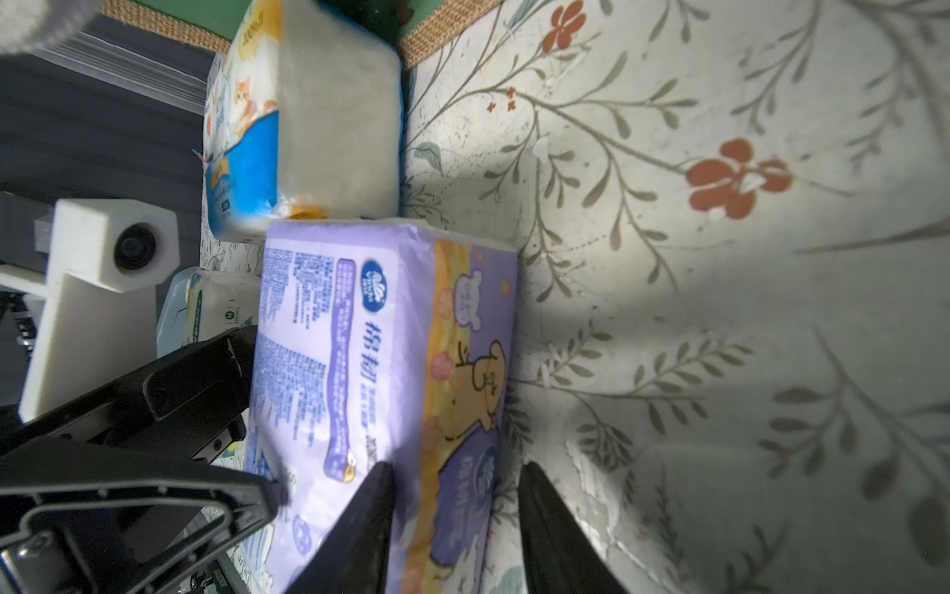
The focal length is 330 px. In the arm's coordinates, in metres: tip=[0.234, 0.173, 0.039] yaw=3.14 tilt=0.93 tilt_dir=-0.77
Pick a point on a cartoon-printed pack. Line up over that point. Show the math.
Cartoon-printed pack: at (387, 316)
Going straight down, the gripper lands at: (462, 481)
Offset right in the image: about -0.009 m
Offset up in the image: about 0.044 m
Image right, in the arm's axes = (cos(yaw), sin(yaw)) = (cos(3.14), sin(3.14)) = (-1.000, 0.002)
Image up, in the arm's axes = (-sin(yaw), cos(yaw)) = (-0.002, -1.000)
Move = offset right * image right + offset up * image up = -0.009 * (-1.000, 0.002) + 0.044 * (-0.002, -1.000) = (0.009, -0.044) m
Target = tip + move = (0.234, 0.173) + (0.009, -0.044) = (0.243, 0.129) m
Length of the move = sqrt(0.009^2 + (-0.044)^2) = 0.045 m
Lined up to begin with (within 0.02 m)? 0.045 >= 0.02, so no
